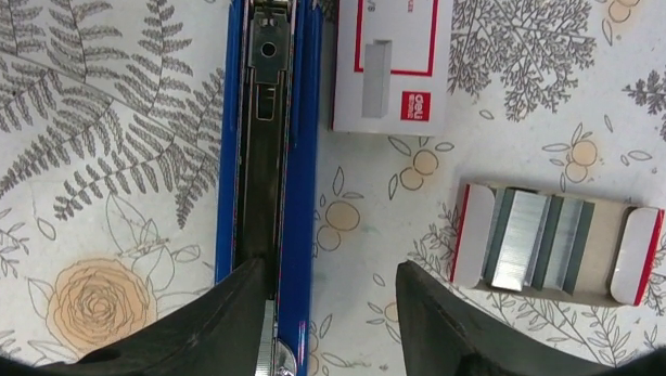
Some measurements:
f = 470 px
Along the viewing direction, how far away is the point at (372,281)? 7.0 in
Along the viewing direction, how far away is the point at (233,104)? 6.1 in
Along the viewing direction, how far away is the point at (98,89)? 6.6 in
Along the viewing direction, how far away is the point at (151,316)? 6.9 in
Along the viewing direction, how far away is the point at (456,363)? 3.0 in
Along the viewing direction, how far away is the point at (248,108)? 5.6 in
